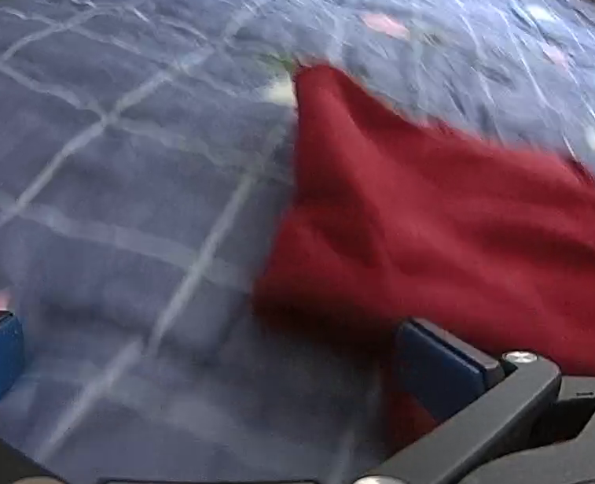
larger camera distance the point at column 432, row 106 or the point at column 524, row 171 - the point at column 432, row 106
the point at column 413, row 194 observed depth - 9 in
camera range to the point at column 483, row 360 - 5 in
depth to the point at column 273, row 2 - 17 in
